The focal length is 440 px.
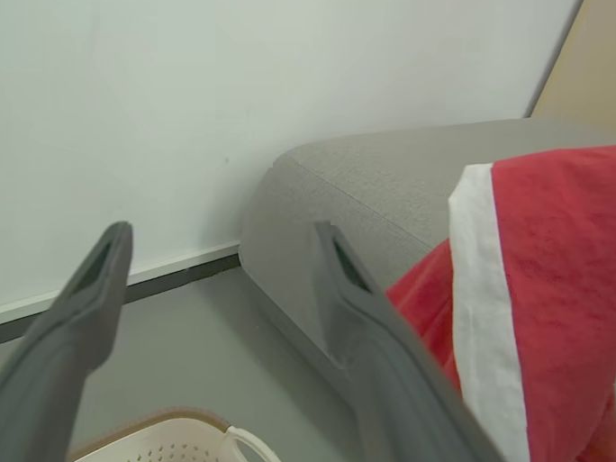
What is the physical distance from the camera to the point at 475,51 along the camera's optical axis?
1253 millimetres

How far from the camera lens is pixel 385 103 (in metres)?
1.108

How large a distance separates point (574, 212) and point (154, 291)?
73.8cm

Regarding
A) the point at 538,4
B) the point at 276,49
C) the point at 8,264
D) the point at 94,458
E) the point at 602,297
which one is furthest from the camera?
the point at 538,4

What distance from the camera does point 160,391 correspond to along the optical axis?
26.24 inches

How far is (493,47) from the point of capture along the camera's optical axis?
1303mm

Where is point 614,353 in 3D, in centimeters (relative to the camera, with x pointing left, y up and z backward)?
(-14.4, -5.8, -23.7)

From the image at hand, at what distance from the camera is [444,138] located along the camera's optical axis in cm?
91.9

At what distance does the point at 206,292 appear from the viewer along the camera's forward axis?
897mm

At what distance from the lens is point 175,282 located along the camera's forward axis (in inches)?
34.02

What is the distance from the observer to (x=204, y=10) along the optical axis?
0.643m

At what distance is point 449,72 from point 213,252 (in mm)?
804

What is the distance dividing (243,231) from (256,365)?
238 mm

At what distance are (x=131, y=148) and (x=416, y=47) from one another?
2.434 ft

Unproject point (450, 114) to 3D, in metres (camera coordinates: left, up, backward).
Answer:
(-0.404, 0.337, -1.366)

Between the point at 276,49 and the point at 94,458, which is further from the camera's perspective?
the point at 276,49

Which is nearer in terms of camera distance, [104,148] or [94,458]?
[94,458]

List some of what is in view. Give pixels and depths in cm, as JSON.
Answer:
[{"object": "seat", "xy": [360, 186], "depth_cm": 67.8}, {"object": "basket", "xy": [171, 456], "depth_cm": 50.2}]
